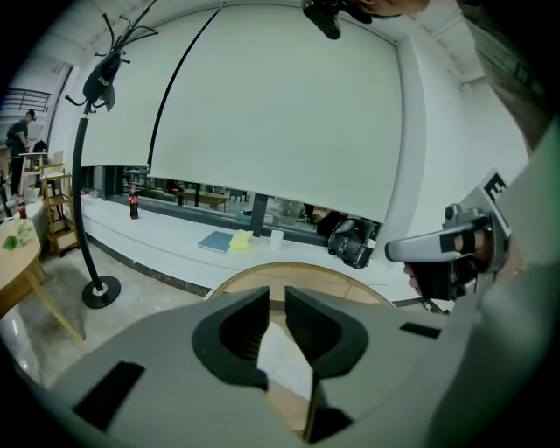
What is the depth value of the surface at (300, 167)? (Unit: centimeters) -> 71.7 cm.
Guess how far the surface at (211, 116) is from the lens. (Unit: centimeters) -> 61.2 cm.
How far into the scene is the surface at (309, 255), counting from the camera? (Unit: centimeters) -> 78.6 cm.
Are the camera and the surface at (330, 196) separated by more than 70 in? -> No.
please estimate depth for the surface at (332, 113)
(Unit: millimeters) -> 631 mm.
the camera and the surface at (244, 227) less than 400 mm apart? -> No.
